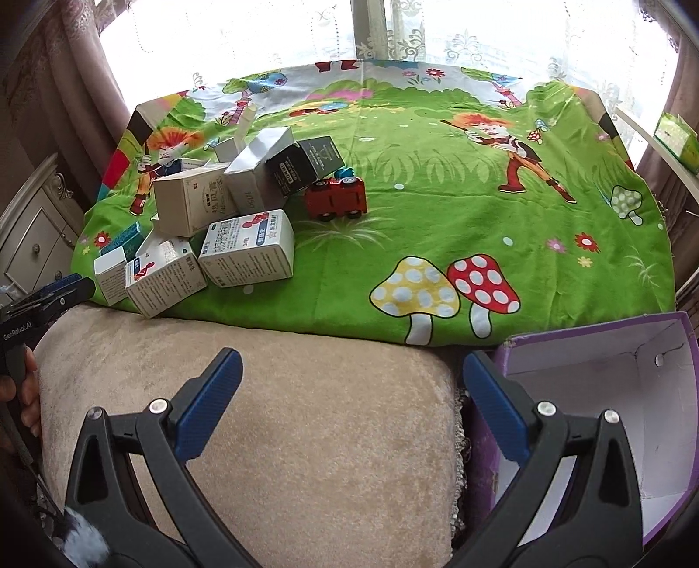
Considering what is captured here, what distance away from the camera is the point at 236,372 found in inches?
4.01

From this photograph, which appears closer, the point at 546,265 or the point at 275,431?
the point at 275,431

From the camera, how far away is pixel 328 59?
0.519 m

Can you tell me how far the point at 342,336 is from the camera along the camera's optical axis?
18.3 cm

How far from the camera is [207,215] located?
20.9 centimetres

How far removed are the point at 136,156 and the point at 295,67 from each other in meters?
0.426

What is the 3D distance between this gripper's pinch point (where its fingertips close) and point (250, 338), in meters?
0.082

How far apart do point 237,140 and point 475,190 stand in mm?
274

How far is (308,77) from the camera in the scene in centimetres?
51.5

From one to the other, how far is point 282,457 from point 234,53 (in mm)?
813

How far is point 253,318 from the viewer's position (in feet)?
0.628

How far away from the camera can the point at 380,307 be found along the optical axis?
186 mm

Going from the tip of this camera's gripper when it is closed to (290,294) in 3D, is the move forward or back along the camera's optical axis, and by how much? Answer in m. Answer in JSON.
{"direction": "forward", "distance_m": 0.072}

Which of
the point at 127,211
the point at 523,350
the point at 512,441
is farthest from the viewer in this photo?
the point at 127,211

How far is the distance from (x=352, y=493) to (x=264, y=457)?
0.132ft

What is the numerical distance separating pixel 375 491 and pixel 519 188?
0.313 meters

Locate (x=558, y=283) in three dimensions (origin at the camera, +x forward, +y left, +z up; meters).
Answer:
(0.180, -0.173, -0.011)

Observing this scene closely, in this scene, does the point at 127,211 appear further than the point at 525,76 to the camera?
No

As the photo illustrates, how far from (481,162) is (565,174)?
0.460 ft

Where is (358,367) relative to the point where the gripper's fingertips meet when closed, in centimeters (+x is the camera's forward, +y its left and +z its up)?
(1.7, -0.1, -1.8)

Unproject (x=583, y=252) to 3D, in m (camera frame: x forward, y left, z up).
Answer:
(0.196, -0.228, 0.018)

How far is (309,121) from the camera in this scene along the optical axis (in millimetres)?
414

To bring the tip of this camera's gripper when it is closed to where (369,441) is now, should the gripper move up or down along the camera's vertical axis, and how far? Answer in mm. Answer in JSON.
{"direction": "down", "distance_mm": 41}

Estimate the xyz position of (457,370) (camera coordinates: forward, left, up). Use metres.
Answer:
(0.189, -0.080, -0.077)

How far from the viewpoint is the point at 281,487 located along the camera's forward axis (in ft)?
0.262

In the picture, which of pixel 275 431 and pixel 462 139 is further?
pixel 462 139

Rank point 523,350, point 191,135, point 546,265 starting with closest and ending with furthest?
point 523,350 < point 546,265 < point 191,135
